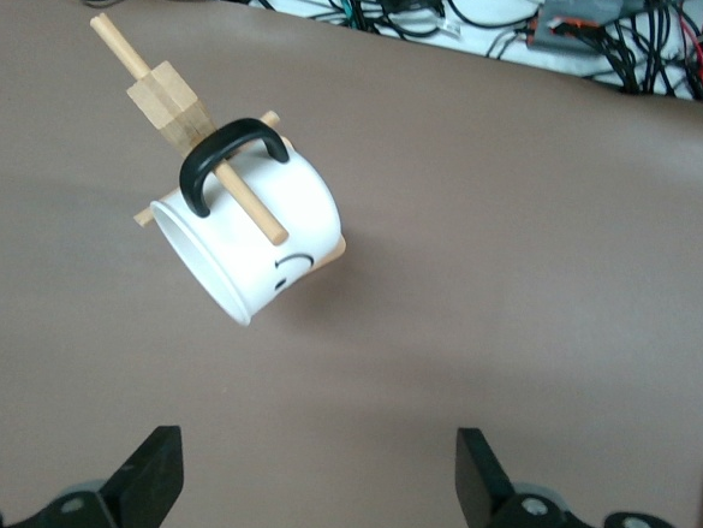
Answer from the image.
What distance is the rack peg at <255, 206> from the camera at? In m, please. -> Approximately 0.230 meters.
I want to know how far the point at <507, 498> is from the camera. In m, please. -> Approximately 0.111 meters.
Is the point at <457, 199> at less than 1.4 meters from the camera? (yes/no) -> Yes.
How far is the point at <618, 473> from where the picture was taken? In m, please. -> Approximately 0.553 meters.
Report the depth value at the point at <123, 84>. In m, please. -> Approximately 0.566 meters.
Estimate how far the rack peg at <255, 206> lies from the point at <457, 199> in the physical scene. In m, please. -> Approximately 0.392 meters.
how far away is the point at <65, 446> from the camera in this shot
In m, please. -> Approximately 0.519 meters.
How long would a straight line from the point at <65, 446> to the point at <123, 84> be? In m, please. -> Approximately 0.432 meters.
